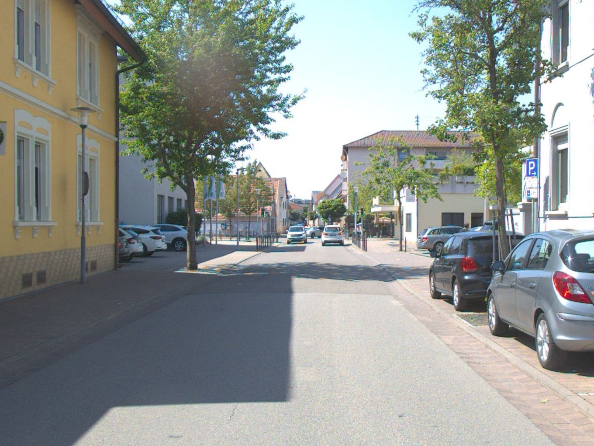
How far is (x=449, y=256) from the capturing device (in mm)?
14289

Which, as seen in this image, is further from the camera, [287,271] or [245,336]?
[287,271]

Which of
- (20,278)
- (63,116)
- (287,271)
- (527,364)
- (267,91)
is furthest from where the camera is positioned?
(267,91)

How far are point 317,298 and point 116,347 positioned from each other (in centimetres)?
595

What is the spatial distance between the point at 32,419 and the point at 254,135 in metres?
22.6

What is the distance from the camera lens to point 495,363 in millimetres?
8588

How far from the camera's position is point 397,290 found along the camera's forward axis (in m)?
17.8

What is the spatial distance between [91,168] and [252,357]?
14515 mm

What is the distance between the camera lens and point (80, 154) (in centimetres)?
2042

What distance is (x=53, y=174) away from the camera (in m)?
18.2

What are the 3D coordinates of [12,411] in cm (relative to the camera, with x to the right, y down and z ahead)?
(-285, 180, 726)

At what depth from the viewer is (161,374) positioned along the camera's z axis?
27.8 feet

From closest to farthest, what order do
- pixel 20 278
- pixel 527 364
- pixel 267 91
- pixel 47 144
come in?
pixel 527 364 → pixel 20 278 → pixel 47 144 → pixel 267 91

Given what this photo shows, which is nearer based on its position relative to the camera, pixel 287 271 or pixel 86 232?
pixel 86 232

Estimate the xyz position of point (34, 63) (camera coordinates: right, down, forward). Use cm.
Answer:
(-631, -366, 1750)

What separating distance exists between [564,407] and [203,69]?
61.3 ft

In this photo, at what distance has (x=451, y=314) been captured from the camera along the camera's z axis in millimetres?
12618

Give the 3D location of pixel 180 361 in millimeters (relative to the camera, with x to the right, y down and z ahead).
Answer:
(-1503, 1700, 9191)

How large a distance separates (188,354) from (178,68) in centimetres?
1547

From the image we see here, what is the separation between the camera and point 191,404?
22.8 feet

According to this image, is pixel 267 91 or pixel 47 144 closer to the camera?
pixel 47 144

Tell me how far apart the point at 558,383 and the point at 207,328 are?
635cm

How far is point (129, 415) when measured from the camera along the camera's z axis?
663 centimetres
